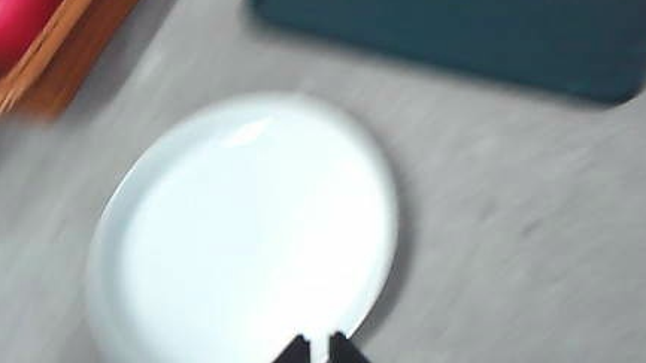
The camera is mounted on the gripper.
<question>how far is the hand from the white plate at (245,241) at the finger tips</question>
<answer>27.9 cm</answer>
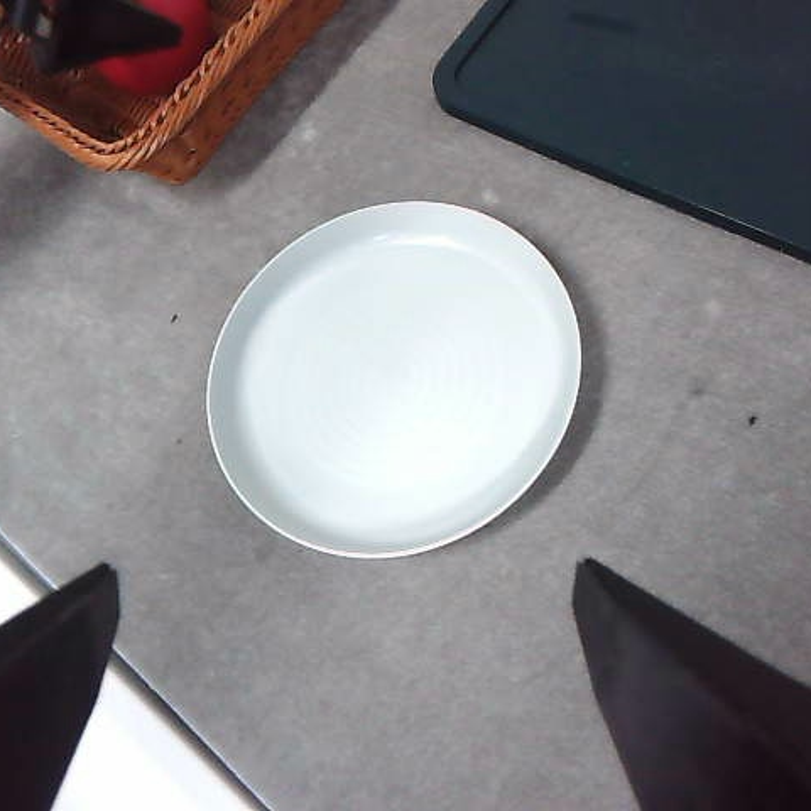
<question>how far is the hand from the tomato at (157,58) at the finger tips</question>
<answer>42.2 cm</answer>
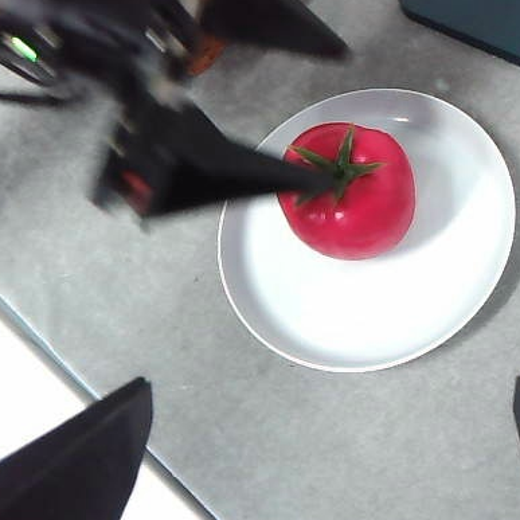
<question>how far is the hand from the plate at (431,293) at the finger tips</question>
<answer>23.5 cm</answer>
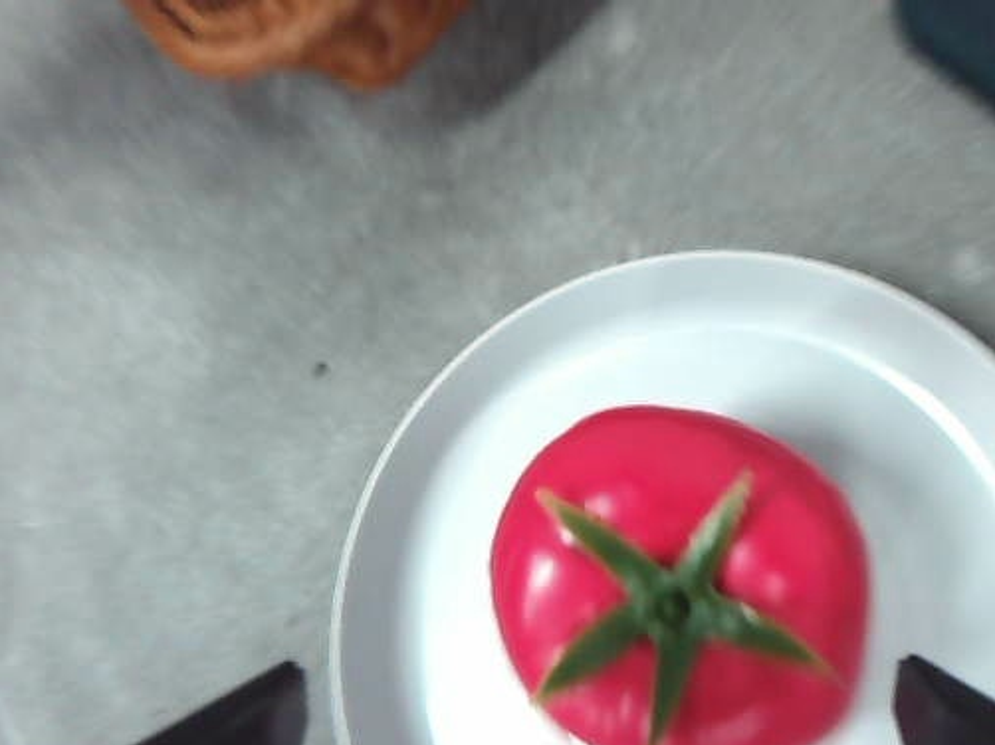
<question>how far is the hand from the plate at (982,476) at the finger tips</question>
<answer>12.6 cm</answer>
